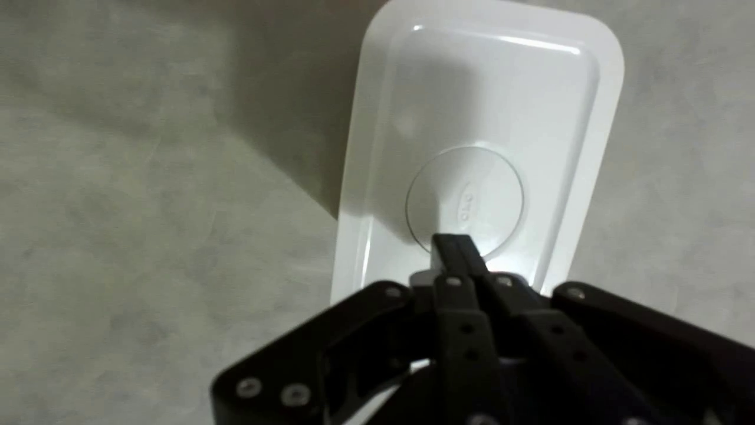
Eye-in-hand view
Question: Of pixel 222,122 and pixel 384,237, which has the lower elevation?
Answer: pixel 222,122

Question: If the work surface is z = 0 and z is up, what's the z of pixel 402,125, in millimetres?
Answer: 149

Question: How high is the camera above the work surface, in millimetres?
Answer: 333

